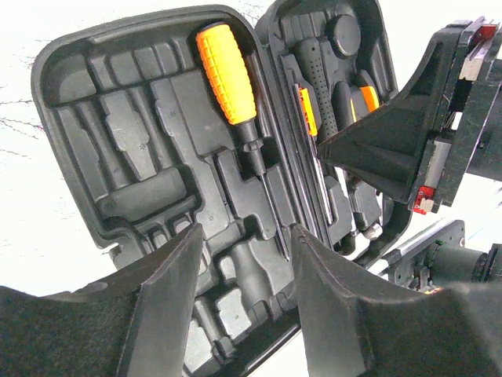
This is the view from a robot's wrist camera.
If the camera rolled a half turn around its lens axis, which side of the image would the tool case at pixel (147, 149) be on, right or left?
Right
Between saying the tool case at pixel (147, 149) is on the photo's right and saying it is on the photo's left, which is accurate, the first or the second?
The second
